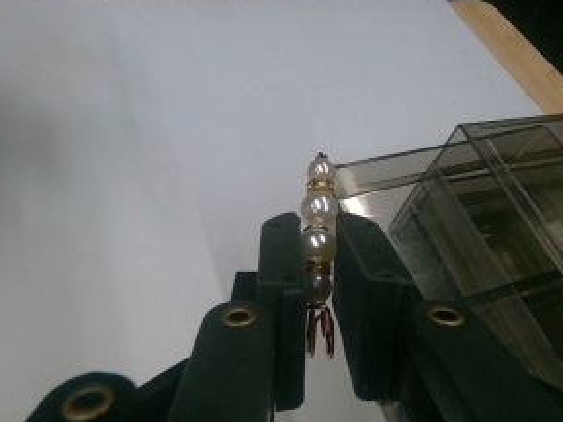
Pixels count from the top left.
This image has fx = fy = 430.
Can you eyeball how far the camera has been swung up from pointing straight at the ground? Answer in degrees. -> 36
